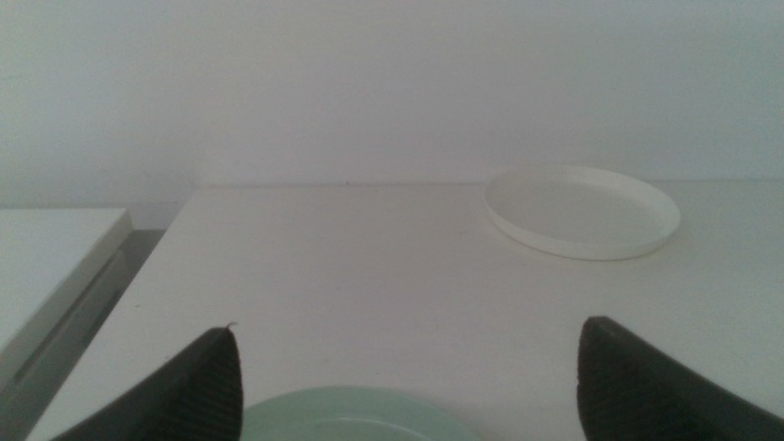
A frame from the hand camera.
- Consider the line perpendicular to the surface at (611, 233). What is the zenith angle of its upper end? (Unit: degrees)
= 1
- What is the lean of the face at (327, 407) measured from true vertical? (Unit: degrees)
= 71
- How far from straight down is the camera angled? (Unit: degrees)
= 63
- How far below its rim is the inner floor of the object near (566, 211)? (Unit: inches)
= 0.7
